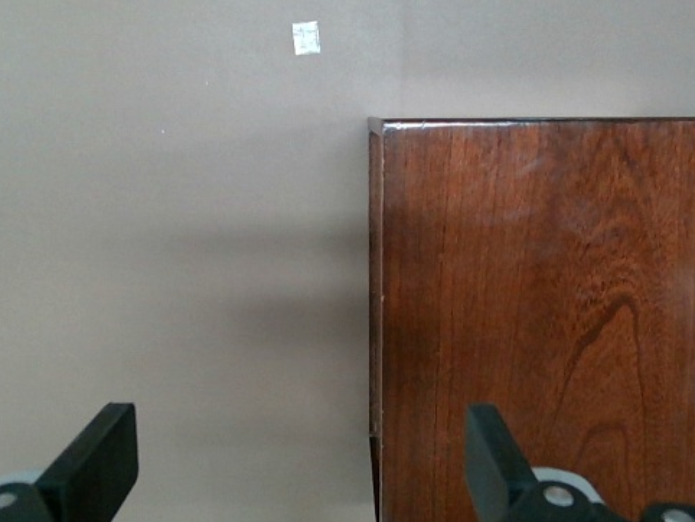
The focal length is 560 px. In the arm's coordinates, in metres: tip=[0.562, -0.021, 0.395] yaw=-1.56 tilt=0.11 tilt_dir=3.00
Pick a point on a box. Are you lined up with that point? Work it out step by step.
Box: pixel (578, 322)
Spot straight below the gripper: (333, 197)
Gap right in the image ≈ 0.162 m
Gap up in the image ≈ -0.049 m
Image right, in the arm's axes = (cos(yaw), sin(yaw)) = (cos(-1.56), sin(-1.56)) = (0.011, -1.000)
Image up, in the arm's axes = (-sin(yaw), cos(yaw)) = (1.000, 0.011)
Move = gap right × image right + gap up × image up = 0.162 × (0.011, -1.000) + (-0.049) × (1.000, 0.011) = (-0.047, -0.163) m
New position = tip + move = (0.562, -0.021) + (-0.047, -0.163) = (0.515, -0.184) m
Distance to move = √((-0.047)² + (-0.163)²) = 0.170 m
Lined up (within 0.02 m)? 0.170 ≥ 0.02, so no
